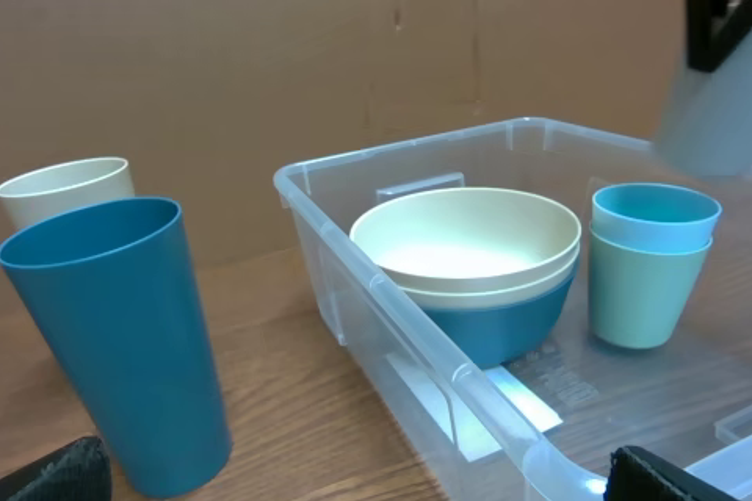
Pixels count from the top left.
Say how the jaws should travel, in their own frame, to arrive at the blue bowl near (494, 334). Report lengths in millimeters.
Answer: Right 88 mm, down 108 mm and forward 220 mm.
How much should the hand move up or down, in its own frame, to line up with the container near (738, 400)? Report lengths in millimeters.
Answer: Down 140 mm.
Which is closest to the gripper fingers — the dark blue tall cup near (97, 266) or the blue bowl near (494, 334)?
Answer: The dark blue tall cup.
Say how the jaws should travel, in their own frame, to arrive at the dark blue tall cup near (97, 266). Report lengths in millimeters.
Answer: Left 119 mm, down 22 mm and forward 138 mm.
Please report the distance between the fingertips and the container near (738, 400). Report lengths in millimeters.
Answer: 341 mm.
